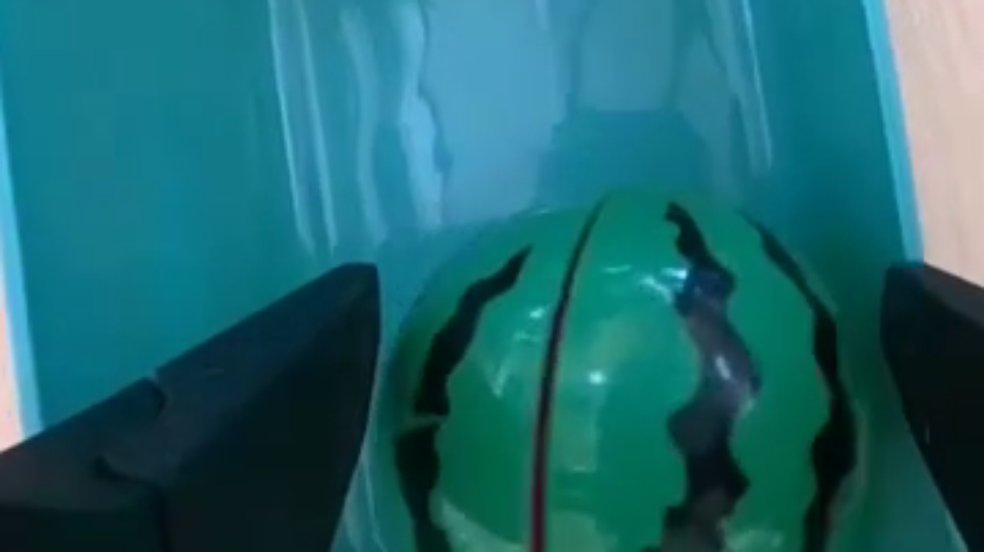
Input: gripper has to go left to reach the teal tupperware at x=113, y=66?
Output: yes
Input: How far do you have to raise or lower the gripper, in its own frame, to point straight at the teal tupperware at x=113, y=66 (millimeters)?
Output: The gripper's vertical error to the teal tupperware at x=113, y=66, expressed in its own frame, is 27 millimeters up.
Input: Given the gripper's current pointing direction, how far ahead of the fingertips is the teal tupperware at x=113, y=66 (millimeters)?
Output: I'd say 16 millimeters.
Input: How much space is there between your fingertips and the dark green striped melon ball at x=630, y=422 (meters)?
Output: The fingertips are 0.021 meters from the dark green striped melon ball at x=630, y=422.
